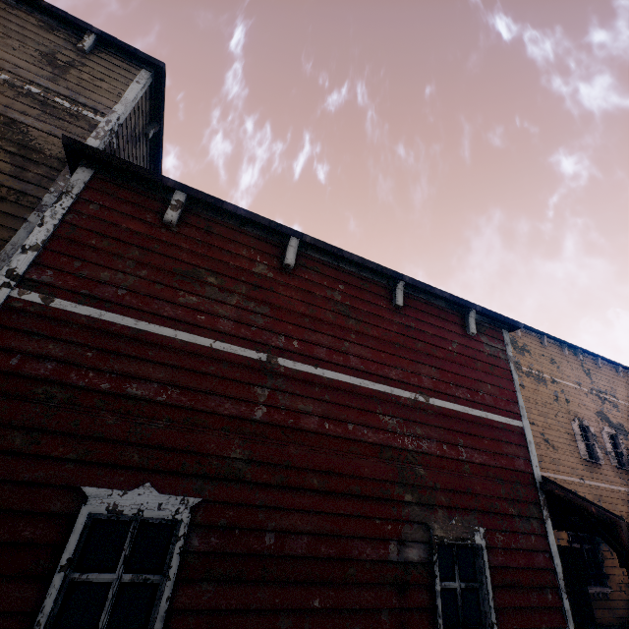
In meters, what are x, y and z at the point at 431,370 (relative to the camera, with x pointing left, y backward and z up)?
(-2.01, -5.39, -0.95)

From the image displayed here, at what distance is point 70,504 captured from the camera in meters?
2.81

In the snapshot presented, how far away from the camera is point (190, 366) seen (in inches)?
147

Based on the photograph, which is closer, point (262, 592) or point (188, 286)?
point (262, 592)

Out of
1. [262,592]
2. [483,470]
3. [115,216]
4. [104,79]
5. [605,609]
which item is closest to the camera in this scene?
[262,592]

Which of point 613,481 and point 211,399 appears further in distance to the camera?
point 613,481

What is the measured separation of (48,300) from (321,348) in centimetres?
329

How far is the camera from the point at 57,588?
8.36 ft

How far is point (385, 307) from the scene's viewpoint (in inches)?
218

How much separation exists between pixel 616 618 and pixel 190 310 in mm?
15712

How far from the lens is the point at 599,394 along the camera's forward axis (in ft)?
48.6

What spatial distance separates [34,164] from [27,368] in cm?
371

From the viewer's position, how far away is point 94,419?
3137 millimetres

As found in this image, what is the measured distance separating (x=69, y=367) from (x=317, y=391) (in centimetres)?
284

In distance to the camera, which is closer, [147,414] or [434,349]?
[147,414]

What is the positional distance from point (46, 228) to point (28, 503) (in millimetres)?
2887

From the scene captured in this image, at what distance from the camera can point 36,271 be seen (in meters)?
3.47

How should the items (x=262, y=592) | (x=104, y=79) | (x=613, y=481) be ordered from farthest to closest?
1. (x=613, y=481)
2. (x=104, y=79)
3. (x=262, y=592)

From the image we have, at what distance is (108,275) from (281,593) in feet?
13.0

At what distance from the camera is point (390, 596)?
362 cm

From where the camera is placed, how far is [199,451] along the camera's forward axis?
3.40 m

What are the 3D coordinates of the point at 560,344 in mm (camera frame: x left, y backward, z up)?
(-11901, -15203, -1449)

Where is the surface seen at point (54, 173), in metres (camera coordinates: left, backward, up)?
(4.10, -4.96, 2.23)
